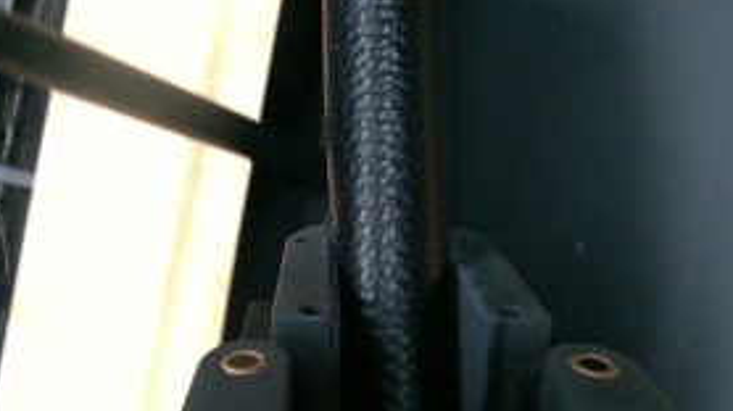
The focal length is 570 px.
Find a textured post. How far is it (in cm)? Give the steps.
Position in the image: (386, 125)
Opposite edges: (333, 243), (444, 241)
Size in the image = sqrt((444 - 333)^2 + (243 - 241)^2) = 111 px
Real size: about 1.8 cm
Distance = focal length * real size / size in the image = 570 * 1.8 / 111 = 9.2 cm
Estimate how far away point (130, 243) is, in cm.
27.5
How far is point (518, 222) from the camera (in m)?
0.163
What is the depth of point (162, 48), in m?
0.279
